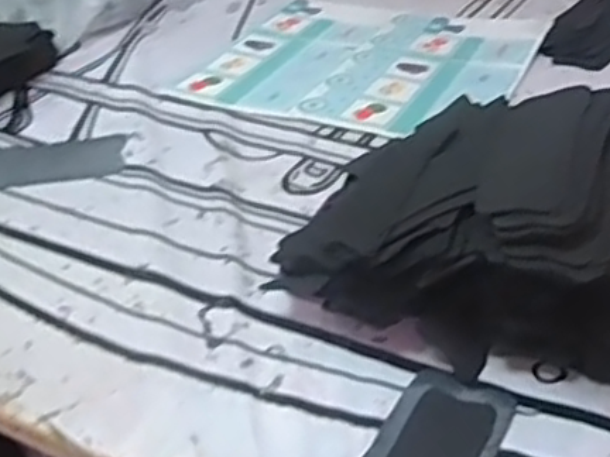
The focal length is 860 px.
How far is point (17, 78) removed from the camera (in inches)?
53.93

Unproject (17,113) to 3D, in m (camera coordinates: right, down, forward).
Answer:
(-0.401, -0.170, 1.323)

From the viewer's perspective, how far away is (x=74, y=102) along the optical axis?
4.334 feet

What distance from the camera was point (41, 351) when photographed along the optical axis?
891 mm

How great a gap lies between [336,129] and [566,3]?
23.05 inches

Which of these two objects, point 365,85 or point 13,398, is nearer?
point 13,398

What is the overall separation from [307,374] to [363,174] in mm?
193

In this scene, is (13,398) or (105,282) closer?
(13,398)

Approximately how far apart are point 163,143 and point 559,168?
2.153ft

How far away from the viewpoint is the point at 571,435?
2.317 feet

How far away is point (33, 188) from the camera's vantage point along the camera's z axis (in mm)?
1141

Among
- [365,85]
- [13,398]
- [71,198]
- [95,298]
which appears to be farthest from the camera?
[365,85]

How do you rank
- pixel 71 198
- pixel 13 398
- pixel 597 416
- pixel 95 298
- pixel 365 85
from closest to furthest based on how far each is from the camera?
pixel 597 416
pixel 13 398
pixel 95 298
pixel 71 198
pixel 365 85

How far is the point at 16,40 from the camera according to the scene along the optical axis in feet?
4.484

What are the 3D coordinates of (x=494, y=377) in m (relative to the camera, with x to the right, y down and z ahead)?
(0.172, 0.134, 0.764)

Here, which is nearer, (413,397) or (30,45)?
(413,397)

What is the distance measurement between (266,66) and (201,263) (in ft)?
1.557

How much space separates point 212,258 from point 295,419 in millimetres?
251

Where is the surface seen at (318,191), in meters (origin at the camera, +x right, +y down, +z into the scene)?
(0.020, -0.046, 1.044)

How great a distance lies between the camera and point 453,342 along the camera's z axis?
2.492ft

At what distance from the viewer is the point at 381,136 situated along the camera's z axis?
1.118m

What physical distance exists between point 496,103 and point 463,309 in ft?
0.720

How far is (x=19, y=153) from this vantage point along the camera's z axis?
1.229 metres
